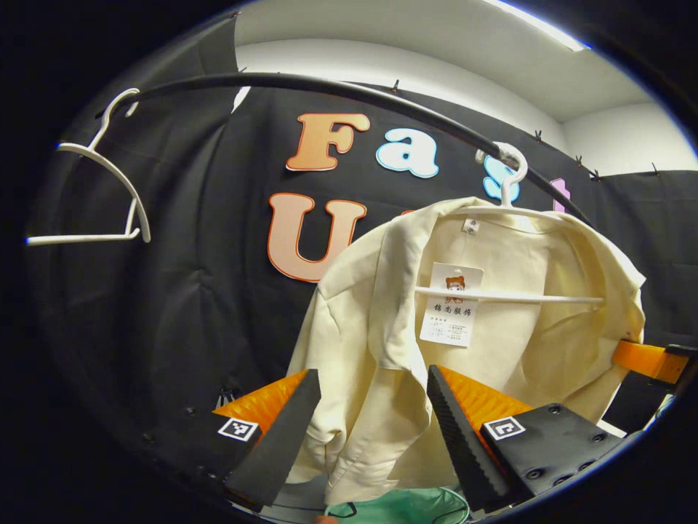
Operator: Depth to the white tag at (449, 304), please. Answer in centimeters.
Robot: 22.2 cm
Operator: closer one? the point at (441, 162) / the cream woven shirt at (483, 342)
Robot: the cream woven shirt at (483, 342)
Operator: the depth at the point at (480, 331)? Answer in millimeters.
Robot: 203 mm
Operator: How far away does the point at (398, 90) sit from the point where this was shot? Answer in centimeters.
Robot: 79.0 cm
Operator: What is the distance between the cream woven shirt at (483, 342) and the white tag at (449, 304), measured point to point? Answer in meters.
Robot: 0.061 m
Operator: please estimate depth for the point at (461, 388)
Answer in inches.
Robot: 3.9 in
